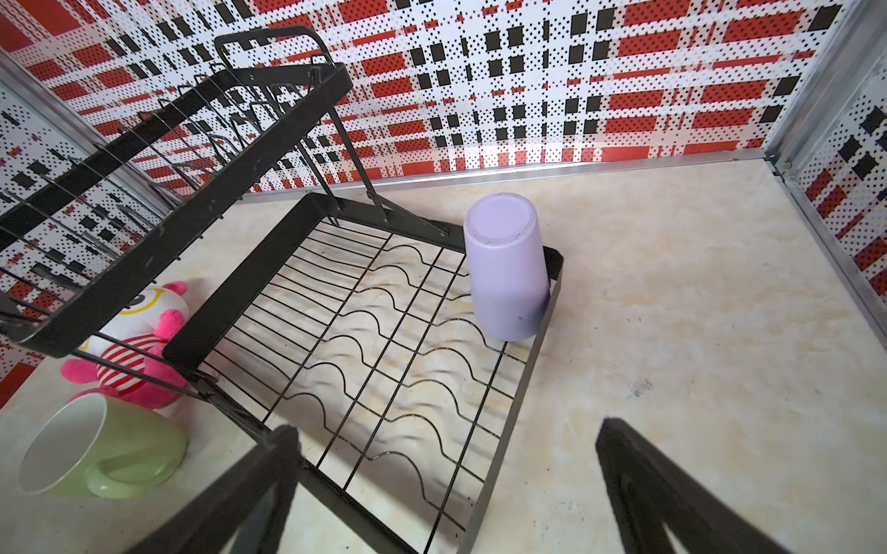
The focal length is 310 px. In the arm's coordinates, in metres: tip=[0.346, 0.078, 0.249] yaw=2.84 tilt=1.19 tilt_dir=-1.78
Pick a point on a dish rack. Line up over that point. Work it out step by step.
Dish rack: pixel (192, 211)
Going straight down, the gripper lands at: (507, 521)
Error right in the picture ≈ -0.163 m
Error up in the picture ≈ 0.129 m
Picture right, in the arm's axes = (cos(yaw), sin(yaw)) = (cos(2.84), sin(2.84)) = (-0.955, 0.297)
Picture up, in the arm's axes = (-sin(yaw), cos(yaw)) = (-0.297, -0.955)
Move = error right × picture right + error up × picture up = -0.163 × (-0.955, 0.297) + 0.129 × (-0.297, -0.955) = (0.117, -0.172) m
New position = tip + move = (0.346, 0.078) + (0.117, -0.172) = (0.463, -0.094) m
Distance to move = √(0.117² + (-0.172)²) = 0.208 m
Lined up to begin with (within 0.02 m)? 0.208 ≥ 0.02, so no
